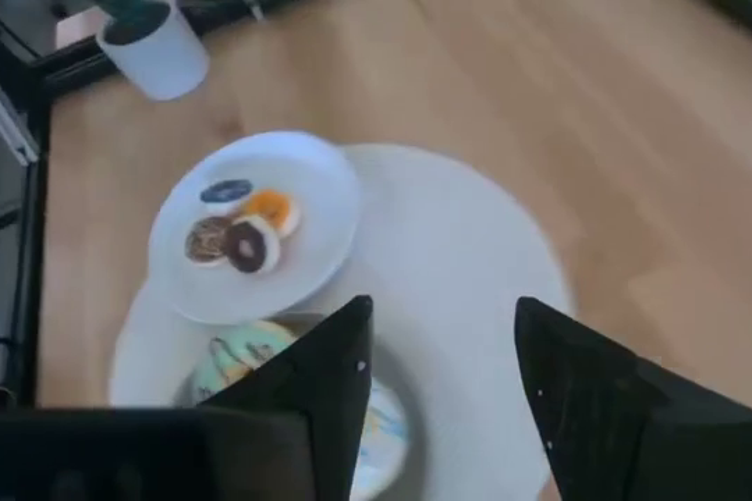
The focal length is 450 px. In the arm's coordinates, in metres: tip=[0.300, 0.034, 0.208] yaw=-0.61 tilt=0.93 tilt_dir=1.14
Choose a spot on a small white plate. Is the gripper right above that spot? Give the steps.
Small white plate: pixel (288, 162)
Spot straight below the gripper: (496, 450)
Error right in the image ≈ -0.172 m
Error up in the image ≈ 0.260 m
Image right, in the arm's axes = (cos(yaw), sin(yaw)) = (cos(-0.61), sin(-0.61)) = (0.820, -0.573)
Image up, in the arm's axes = (-sin(yaw), cos(yaw)) = (0.573, 0.820)
Move = error right × image right + error up × image up = -0.172 × (0.820, -0.573) + 0.260 × (0.573, 0.820) = (0.008, 0.312) m
Target = tip + move = (0.300, 0.034) + (0.008, 0.312) = (0.308, 0.346) m
Distance to move = √(0.008² + 0.312²) = 0.312 m
Lined up (within 0.02 m)? 0.312 ≥ 0.02, so no
